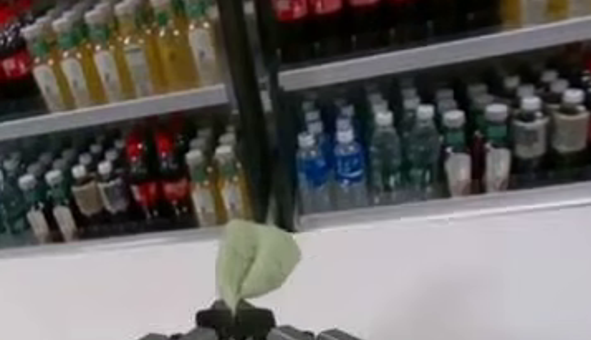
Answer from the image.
between the spot at pixel (x=27, y=120) and the spot at pixel (x=138, y=254) which is further from camera
The spot at pixel (x=27, y=120).

Between the spot at pixel (x=376, y=63) and the spot at pixel (x=275, y=83), how far is it in inches?
7.7 inches.

camera to the spot at pixel (x=22, y=47) distance pls
Measure in inches.
45.3 inches.

Estimate the distance between the camera and the spot at pixel (x=429, y=165). Measure in inches.
46.4 inches.

